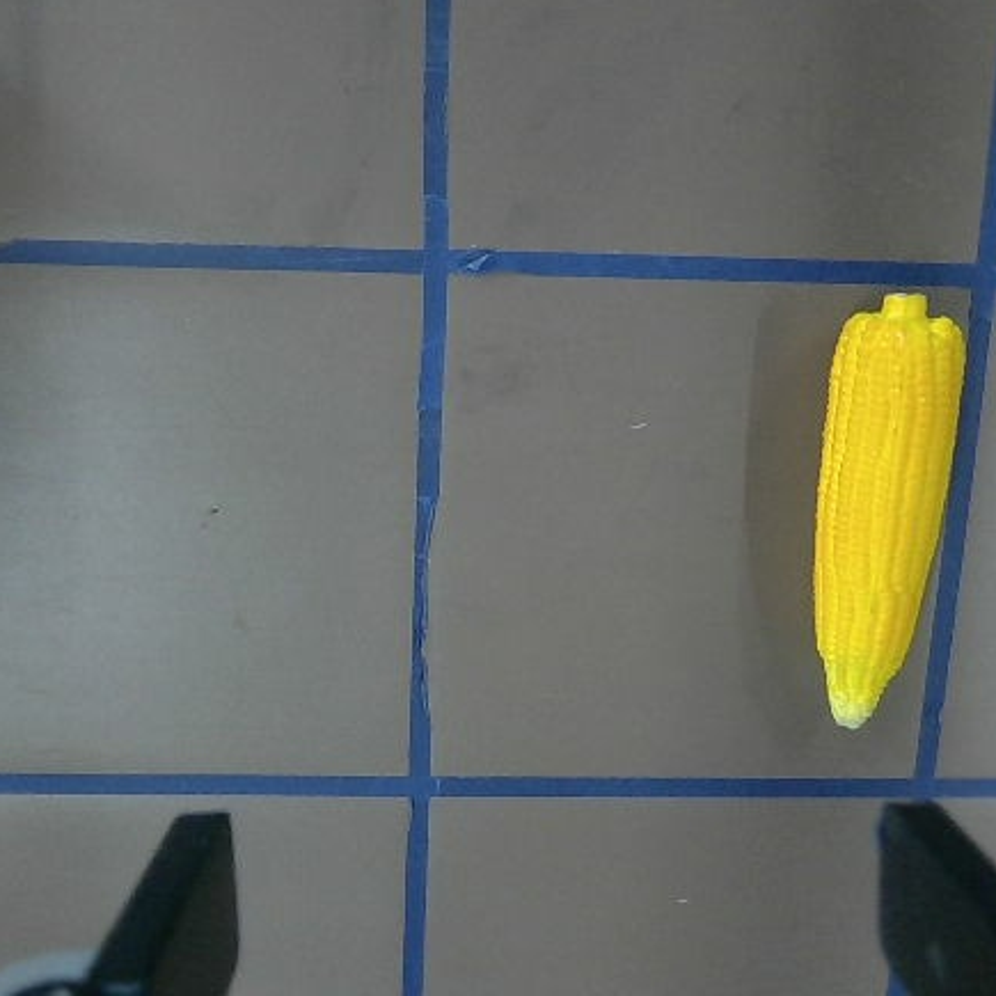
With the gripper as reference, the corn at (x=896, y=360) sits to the right.
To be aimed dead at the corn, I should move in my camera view up.
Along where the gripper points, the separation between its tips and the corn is 265 mm.
